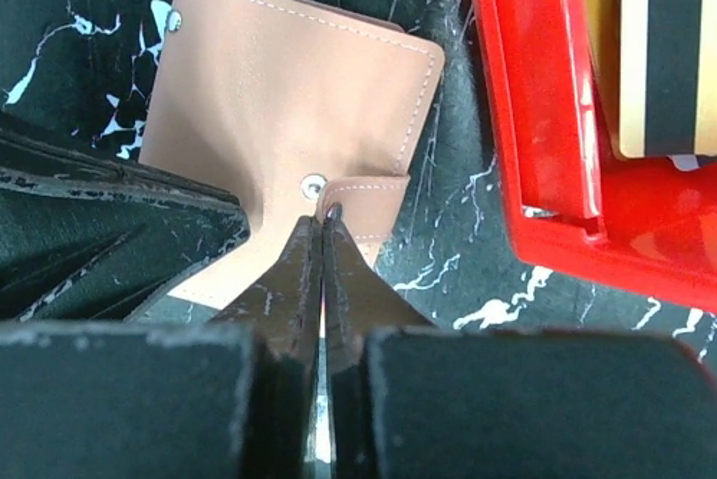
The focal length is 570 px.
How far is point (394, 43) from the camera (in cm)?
16.3
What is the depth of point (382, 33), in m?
0.162
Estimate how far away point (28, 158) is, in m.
0.122
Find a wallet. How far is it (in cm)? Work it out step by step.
Position in the image: (290, 102)
Edges: (147, 122), (403, 194)
Span in the image = √((403 − 147)² + (194 − 122)²) = 266 px
Physical span ≈ 8.3 cm
Depth = focal length × physical span / span in the image = 570 × 8.3 / 266 = 17.8 cm
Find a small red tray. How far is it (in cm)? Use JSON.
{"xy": [693, 239], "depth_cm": 13.2}
